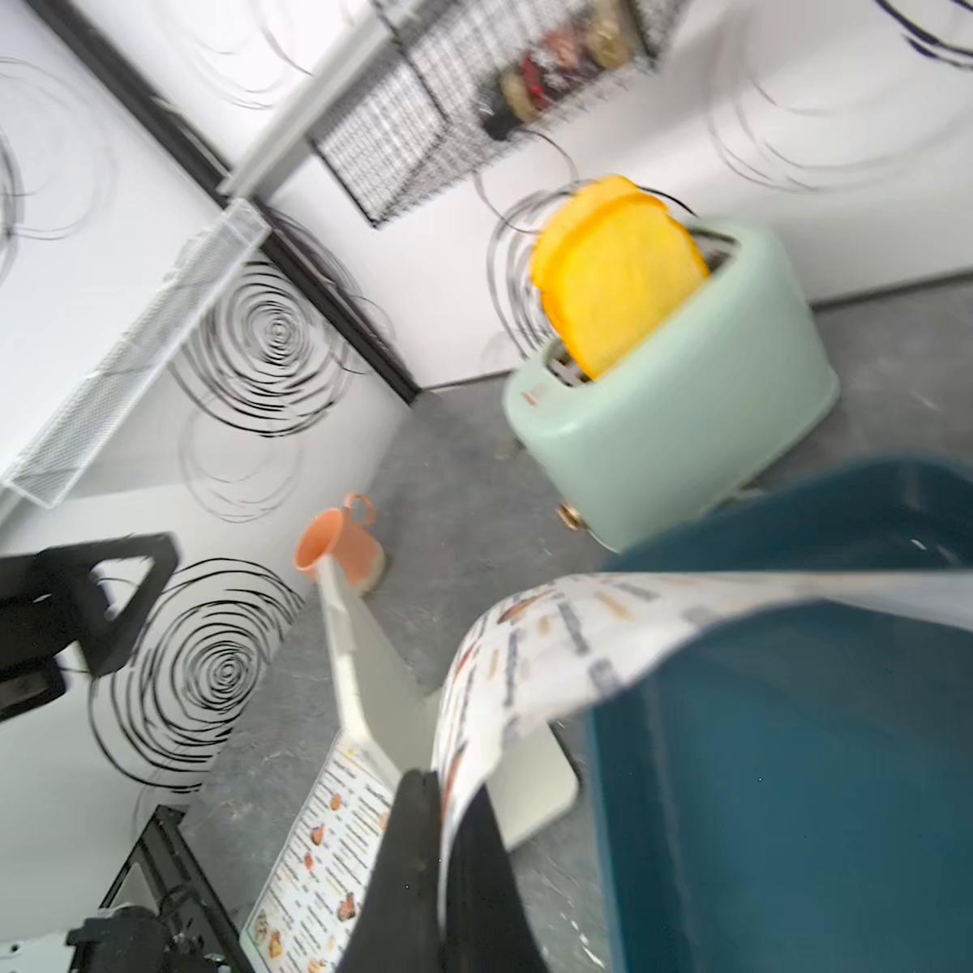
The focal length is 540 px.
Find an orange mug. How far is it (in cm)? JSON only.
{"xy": [337, 535], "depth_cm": 68.4}
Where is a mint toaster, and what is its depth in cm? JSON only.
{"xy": [651, 440], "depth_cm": 40.6}
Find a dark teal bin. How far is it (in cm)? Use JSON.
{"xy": [884, 795], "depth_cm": 29.8}
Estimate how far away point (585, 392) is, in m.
0.402
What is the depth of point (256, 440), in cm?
85.8
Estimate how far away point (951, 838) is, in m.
0.273
